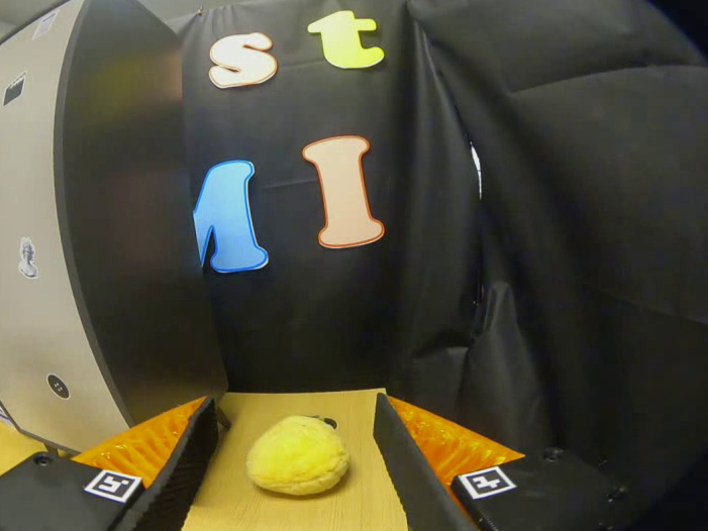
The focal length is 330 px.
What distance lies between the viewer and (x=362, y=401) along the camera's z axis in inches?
26.05

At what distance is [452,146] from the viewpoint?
0.698 metres

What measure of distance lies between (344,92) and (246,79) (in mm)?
269

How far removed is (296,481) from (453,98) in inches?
36.95

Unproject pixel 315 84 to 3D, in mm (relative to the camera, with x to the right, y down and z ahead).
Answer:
(-77, -544, 724)

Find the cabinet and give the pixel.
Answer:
(120,229)

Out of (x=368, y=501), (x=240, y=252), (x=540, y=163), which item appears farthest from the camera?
(x=240, y=252)

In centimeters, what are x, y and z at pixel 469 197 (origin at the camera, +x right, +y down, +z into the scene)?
(27.0, -17.4, 69.5)

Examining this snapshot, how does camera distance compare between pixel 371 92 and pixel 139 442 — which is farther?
pixel 371 92

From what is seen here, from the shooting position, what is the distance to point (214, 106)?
2.293 feet

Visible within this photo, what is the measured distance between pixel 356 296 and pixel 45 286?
68.0 centimetres

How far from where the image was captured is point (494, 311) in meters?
0.672

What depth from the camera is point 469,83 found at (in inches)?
23.10

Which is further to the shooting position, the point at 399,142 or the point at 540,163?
the point at 399,142

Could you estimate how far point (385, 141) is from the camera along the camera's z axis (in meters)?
0.760

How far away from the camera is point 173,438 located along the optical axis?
93mm

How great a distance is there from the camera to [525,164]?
1.640 feet

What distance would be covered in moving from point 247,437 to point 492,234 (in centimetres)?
71.2
